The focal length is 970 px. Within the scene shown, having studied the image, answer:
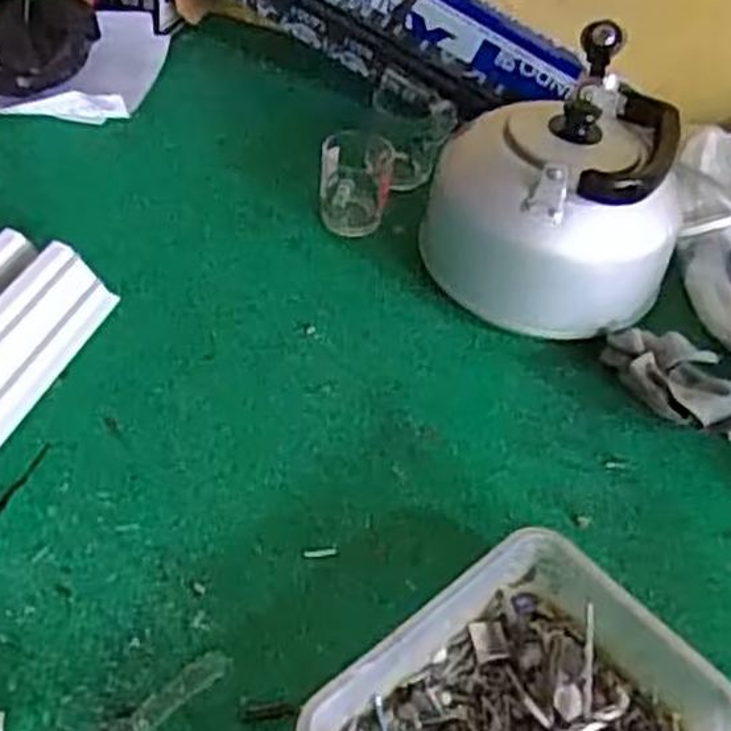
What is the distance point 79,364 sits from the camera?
78.3 centimetres

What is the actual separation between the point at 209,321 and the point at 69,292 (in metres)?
0.12

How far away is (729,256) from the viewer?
3.008 feet

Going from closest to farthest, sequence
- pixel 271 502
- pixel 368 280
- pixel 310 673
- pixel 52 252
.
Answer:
pixel 310 673, pixel 271 502, pixel 52 252, pixel 368 280

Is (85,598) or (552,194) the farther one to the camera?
(552,194)

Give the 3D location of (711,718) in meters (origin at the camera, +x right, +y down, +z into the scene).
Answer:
(0.201, 0.203, 0.595)

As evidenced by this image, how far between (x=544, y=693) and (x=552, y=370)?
30.4cm

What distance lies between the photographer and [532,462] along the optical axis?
0.76m

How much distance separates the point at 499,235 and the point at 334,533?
0.921ft

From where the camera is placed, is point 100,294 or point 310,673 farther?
point 100,294

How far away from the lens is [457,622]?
2.067 ft

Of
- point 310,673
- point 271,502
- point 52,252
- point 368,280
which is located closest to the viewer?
point 310,673

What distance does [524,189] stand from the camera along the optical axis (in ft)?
2.52

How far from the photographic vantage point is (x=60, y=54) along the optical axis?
100.0cm

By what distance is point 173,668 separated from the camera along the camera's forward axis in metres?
0.61

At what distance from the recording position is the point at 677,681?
2.022 ft

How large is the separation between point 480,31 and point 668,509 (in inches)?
22.51

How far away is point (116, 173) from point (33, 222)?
0.325 feet

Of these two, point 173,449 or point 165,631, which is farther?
point 173,449

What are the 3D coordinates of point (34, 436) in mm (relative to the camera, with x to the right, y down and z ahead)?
(-244, 51, 716)

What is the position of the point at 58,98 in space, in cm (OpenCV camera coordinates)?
(-31.4, -27.4, 95.9)

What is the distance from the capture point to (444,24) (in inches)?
40.94

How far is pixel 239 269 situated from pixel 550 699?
17.98 inches
